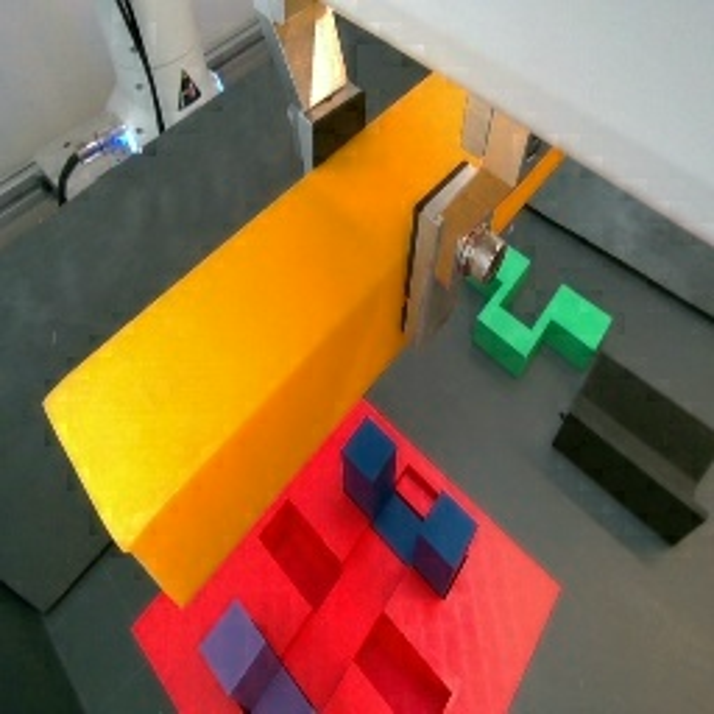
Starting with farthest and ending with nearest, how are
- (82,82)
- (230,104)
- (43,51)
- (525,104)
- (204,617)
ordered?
1. (82,82)
2. (43,51)
3. (230,104)
4. (204,617)
5. (525,104)

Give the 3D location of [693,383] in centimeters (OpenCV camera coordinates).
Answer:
(37.5, 1.9, 47.0)

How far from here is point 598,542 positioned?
396mm

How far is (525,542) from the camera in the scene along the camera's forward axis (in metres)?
0.398

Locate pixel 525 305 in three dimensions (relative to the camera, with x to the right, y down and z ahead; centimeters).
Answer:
(21.4, -5.0, 52.7)

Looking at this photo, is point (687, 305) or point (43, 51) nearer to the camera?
point (687, 305)

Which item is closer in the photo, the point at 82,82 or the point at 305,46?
the point at 305,46

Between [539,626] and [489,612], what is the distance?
0.036 m

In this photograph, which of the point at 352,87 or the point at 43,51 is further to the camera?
the point at 43,51

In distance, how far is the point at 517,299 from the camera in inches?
20.91

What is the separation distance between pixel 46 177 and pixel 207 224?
44.6 centimetres

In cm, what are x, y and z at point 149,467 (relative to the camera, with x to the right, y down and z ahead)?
(-4.5, 1.8, 9.7)

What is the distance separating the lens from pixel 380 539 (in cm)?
35.8

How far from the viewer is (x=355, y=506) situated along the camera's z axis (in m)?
0.361

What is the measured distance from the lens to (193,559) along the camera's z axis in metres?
0.111

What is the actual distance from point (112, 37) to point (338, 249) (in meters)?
0.529

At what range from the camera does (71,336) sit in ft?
1.260

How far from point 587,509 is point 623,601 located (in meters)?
0.064

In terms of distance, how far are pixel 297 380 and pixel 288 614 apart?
0.255m

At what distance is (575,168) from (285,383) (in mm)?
594

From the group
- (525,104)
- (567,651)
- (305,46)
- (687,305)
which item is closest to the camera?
(525,104)

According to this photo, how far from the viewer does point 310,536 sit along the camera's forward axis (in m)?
0.373

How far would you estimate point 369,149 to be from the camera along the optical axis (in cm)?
15.0
